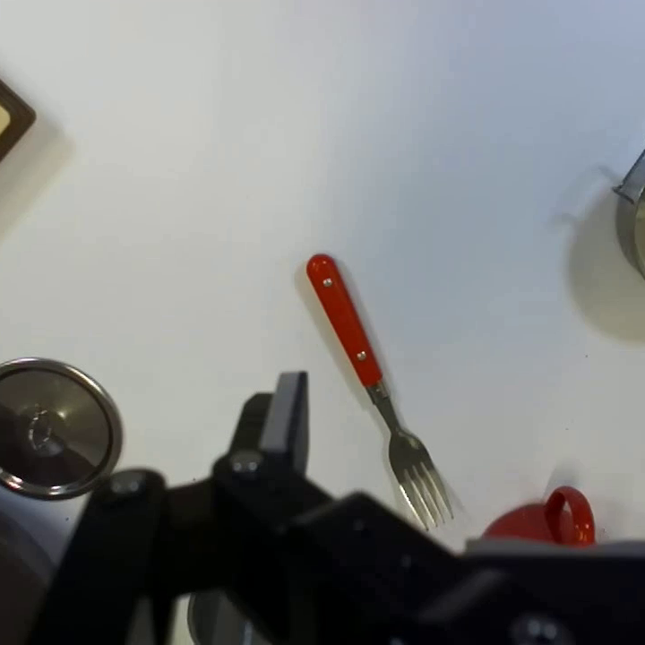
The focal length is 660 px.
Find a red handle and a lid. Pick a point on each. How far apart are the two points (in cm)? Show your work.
Red handle: at (322, 271), depth: about 38.0 cm
Lid: at (40, 413), depth: about 41.6 cm
Gap across the image: about 20.0 cm
Depth gap = 41.6 - 38.0 = 3.6 cm
Distance = sqrt(gap across the image^2 + depth gap^2) = sqrt(20.0^2 + 3.6^2) = 20.3 cm
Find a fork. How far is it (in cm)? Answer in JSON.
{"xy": [410, 462], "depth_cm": 42.3}
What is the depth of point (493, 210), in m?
0.382
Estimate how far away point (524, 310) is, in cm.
40.0
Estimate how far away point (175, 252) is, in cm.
38.6
